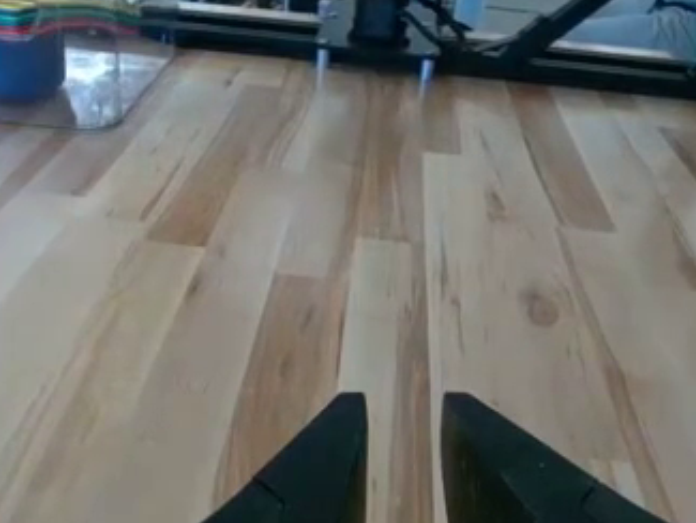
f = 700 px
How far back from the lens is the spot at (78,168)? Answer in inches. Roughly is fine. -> 19 inches.
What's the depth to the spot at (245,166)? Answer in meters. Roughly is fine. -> 0.52 meters.
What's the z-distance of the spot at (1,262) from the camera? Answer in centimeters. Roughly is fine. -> 39 centimeters.
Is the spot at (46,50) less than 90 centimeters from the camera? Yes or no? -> Yes.
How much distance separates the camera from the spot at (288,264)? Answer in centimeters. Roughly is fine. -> 41 centimeters.
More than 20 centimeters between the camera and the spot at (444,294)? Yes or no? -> Yes.
